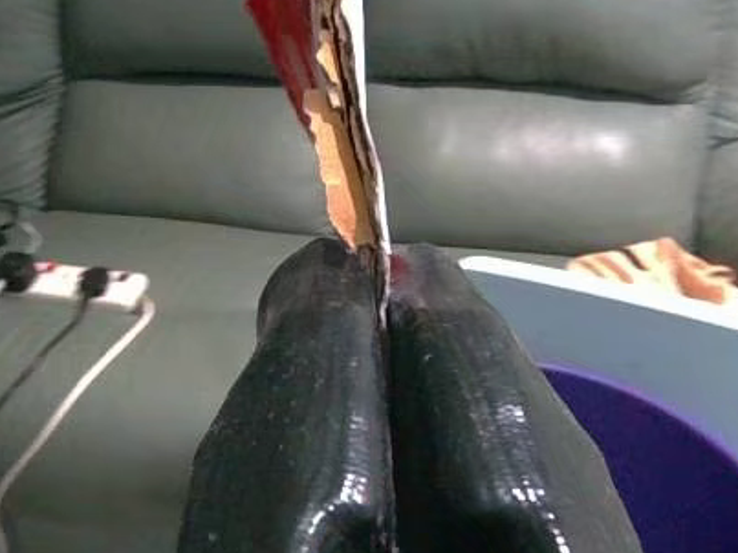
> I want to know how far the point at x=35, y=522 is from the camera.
80.0 centimetres
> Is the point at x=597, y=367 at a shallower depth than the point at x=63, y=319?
Yes
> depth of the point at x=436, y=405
6.5 centimetres
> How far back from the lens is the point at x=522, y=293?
57.7 centimetres
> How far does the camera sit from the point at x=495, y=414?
6.3 centimetres
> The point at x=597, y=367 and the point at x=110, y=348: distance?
52.4 centimetres
